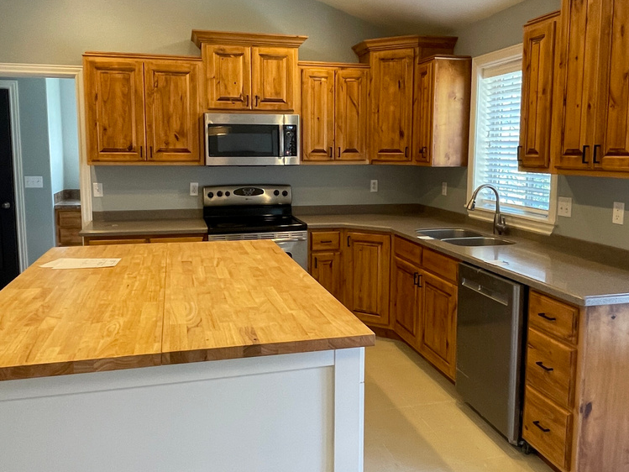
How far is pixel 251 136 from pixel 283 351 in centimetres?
281

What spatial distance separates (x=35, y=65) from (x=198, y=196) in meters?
1.50

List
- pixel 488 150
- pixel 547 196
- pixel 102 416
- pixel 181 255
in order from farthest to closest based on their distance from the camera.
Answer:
pixel 488 150 > pixel 547 196 > pixel 181 255 > pixel 102 416

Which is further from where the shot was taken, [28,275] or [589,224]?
[589,224]

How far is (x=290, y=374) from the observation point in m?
1.51

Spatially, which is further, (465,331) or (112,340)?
(465,331)

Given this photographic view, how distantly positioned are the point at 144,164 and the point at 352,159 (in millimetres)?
1574

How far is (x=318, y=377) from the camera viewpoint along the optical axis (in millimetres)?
1528

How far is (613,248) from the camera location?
264cm

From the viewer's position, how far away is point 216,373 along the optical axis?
1455 mm

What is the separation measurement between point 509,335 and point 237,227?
2090 mm

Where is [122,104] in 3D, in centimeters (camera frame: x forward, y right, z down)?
(383, -135, -93)

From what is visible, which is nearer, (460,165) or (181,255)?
(181,255)

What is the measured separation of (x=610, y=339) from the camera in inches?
83.8

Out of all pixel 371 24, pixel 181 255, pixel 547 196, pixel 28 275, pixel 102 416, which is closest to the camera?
pixel 102 416

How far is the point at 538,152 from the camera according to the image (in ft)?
9.04

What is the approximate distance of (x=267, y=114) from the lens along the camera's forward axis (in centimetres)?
402

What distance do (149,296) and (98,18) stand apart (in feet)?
9.81

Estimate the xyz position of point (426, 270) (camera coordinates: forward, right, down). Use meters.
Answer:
(3.40, 0.70, 0.22)

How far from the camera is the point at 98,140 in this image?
3840 mm

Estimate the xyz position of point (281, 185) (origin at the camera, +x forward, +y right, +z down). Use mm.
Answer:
(4497, -270, -422)

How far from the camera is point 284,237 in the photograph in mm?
3920

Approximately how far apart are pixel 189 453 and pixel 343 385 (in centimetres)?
45
